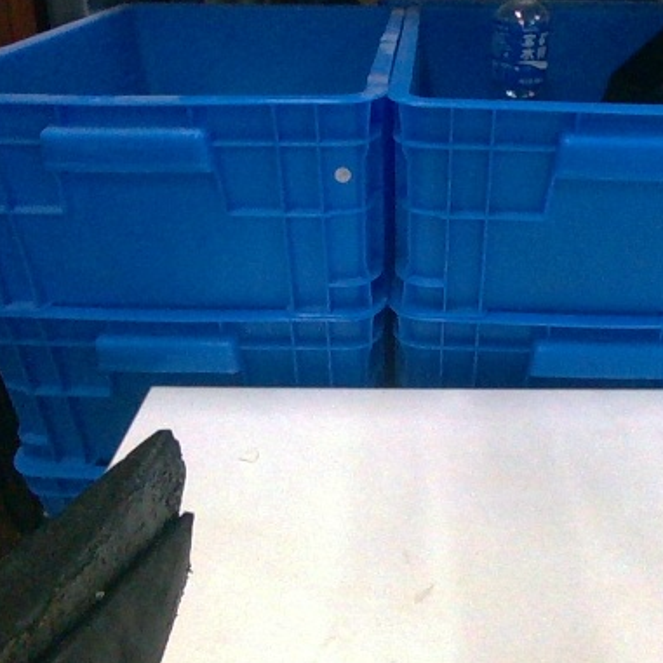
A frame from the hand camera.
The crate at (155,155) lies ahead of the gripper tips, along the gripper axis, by 13.3 inches.
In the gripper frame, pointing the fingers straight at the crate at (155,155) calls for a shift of 6.5 inches to the left and 2.9 inches down.
